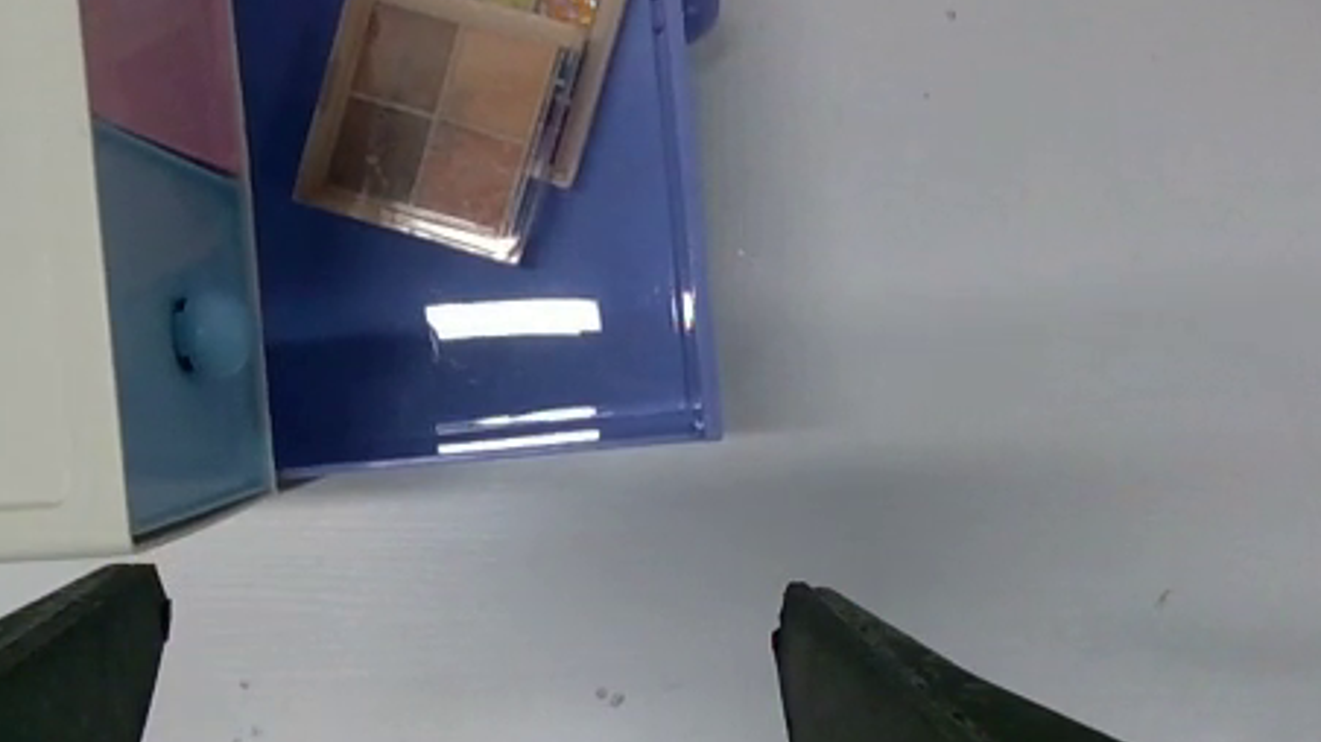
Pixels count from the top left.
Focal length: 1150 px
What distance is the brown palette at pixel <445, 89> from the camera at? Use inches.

12.6

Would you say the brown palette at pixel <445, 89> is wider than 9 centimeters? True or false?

false

